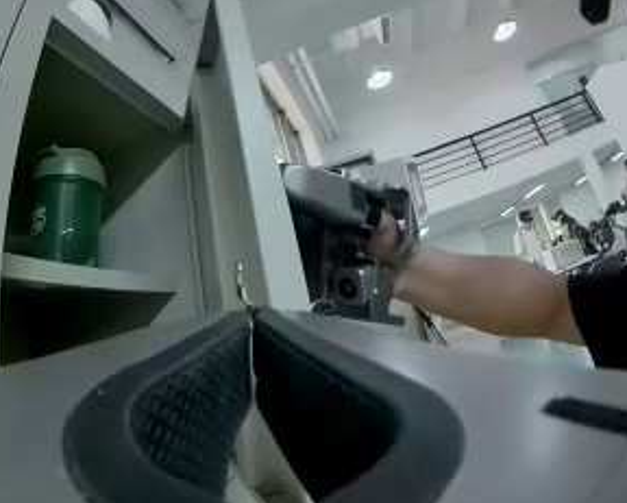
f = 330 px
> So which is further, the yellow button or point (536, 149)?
There isn't a yellow button in this view.
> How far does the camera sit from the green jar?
The green jar sits 28 centimetres from the camera.
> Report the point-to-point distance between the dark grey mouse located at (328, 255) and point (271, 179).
I can't answer that: there isn't a dark grey mouse in the photo.
